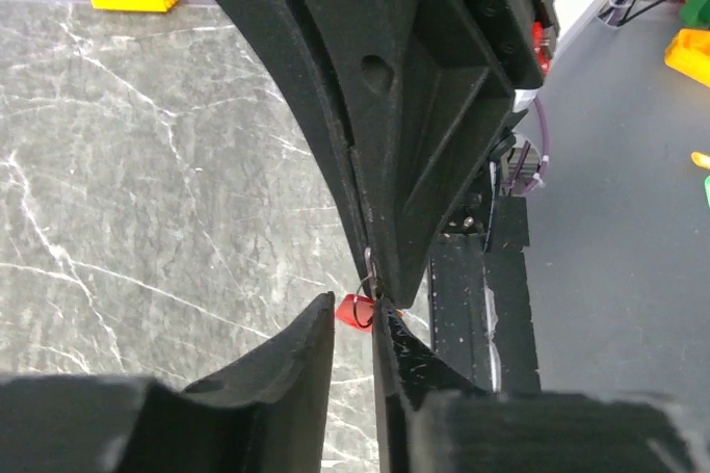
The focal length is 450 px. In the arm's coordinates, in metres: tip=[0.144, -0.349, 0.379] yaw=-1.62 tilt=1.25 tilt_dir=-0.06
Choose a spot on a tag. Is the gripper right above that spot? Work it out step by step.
Tag: at (353, 310)
Where the gripper would land: (351, 386)
Gap right in the image ~ 0.000 m
Gap up in the image ~ 0.002 m
Image right, in the arm's axes = (cos(yaw), sin(yaw)) = (cos(-1.62), sin(-1.62)) = (-0.049, -0.999)
Image up, in the arm's axes = (-sin(yaw), cos(yaw)) = (0.999, -0.049)
Move = gap right * image right + gap up * image up = 0.000 * (-0.049, -0.999) + 0.002 * (0.999, -0.049) = (0.002, 0.000) m
Target = tip + move = (0.144, -0.349) + (0.002, 0.000) = (0.146, -0.349) m
Length of the move = sqrt(0.002**2 + 0.000**2) = 0.002 m
Lined up (within 0.02 m)? 0.002 < 0.02, so yes
